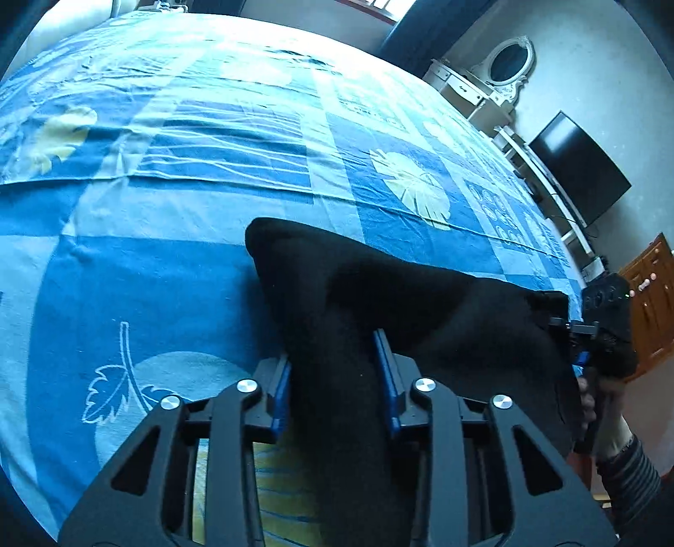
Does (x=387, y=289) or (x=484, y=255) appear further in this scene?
(x=484, y=255)

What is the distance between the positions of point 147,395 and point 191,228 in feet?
0.324

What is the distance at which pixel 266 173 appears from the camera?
0.191 metres

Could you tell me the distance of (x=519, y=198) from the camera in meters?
0.597

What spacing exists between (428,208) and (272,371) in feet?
0.818

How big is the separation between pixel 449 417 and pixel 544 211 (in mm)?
2098

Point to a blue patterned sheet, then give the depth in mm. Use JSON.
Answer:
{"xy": [202, 261], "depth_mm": 132}

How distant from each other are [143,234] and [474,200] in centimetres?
43.8

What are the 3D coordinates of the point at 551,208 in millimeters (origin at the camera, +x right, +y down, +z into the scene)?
(1591, -473, 1392)

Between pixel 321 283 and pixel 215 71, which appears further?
pixel 215 71

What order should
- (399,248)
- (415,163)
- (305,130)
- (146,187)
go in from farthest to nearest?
(415,163) → (305,130) → (399,248) → (146,187)

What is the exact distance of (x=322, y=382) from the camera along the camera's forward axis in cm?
9.2

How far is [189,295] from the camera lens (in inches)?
4.73

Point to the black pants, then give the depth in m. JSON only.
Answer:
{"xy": [379, 303], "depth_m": 0.130}

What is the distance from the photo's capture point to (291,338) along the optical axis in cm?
10.3

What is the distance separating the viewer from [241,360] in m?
0.116

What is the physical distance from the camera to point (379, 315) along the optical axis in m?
0.129

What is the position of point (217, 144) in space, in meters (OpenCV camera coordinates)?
(-0.103, -0.110, 0.186)

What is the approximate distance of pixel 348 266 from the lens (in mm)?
124
